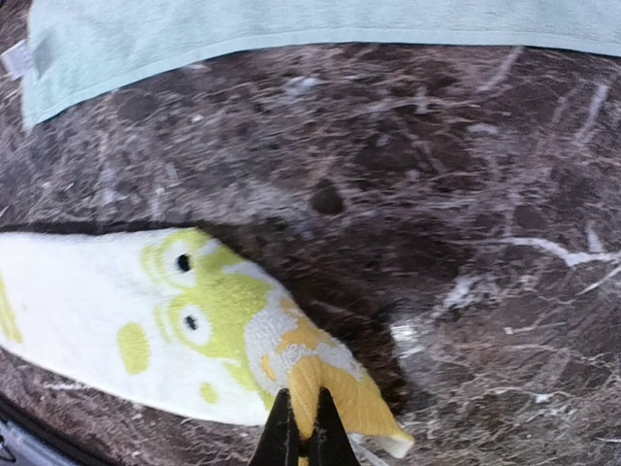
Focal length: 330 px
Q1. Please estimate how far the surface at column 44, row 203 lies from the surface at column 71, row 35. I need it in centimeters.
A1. Roughly 12.3cm

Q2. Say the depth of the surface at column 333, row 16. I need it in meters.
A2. Roughly 0.133m

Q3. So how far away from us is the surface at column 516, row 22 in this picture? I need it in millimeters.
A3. Roughly 114mm

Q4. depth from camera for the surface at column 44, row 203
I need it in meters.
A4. Roughly 0.196m

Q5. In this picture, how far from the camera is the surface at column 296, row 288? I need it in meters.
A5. Roughly 0.164m

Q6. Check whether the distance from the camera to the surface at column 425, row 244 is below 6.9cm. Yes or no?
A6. No

